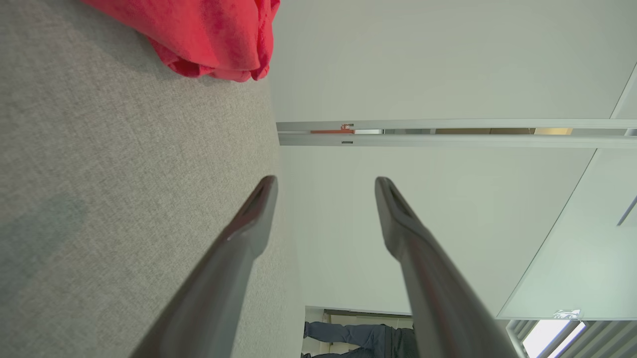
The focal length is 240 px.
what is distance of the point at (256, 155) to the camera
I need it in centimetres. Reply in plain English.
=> From where the picture was taken, the point at (256, 155) is about 32.3 cm away.
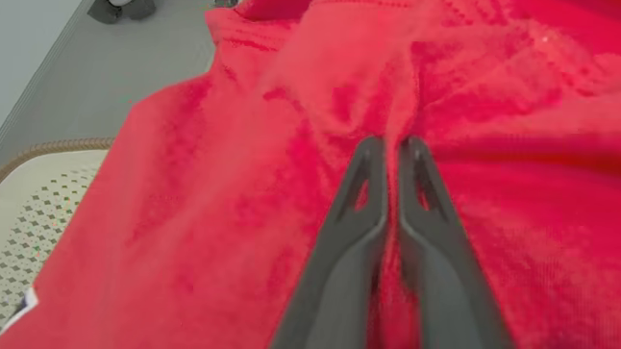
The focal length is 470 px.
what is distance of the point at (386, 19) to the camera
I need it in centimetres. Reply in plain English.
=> From where the picture was taken, the point at (386, 19) is about 13.0 cm away.
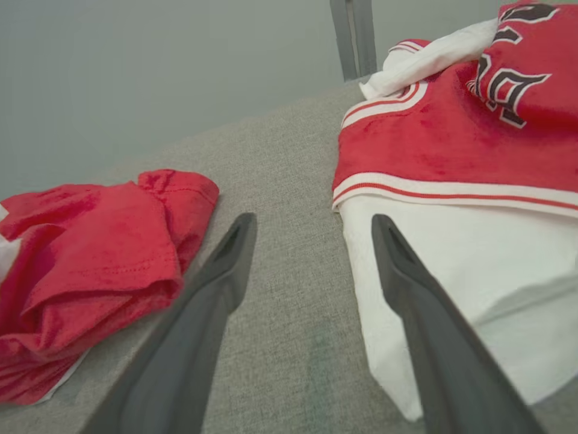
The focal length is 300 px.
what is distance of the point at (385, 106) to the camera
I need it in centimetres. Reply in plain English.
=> From where the picture was taken, the point at (385, 106) is about 23.8 cm away.
